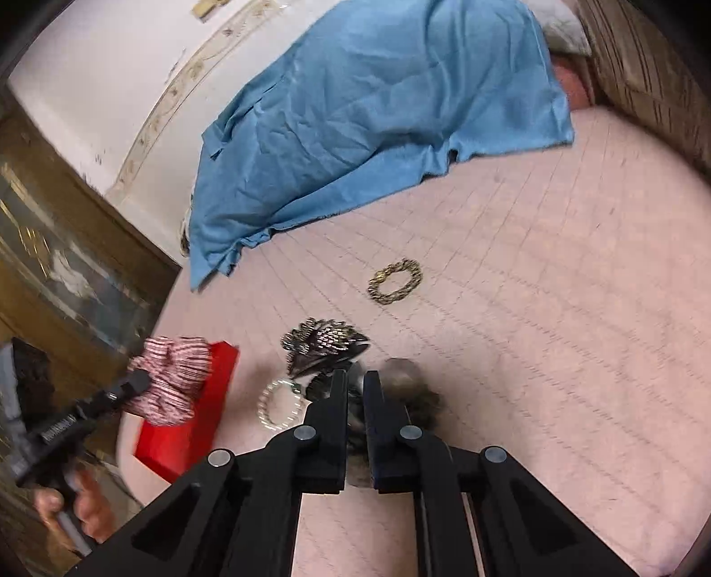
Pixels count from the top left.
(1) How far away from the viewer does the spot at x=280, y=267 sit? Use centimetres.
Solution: Approx. 48.9 centimetres
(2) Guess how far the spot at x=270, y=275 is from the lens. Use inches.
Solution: Approx. 19.3 inches
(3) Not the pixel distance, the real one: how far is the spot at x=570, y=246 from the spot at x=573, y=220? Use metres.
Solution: Approx. 0.041 metres
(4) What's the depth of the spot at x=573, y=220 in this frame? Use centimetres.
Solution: Approx. 22.2 centimetres
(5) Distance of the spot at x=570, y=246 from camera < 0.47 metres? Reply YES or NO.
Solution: YES
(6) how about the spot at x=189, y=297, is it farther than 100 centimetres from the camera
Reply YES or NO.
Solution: NO
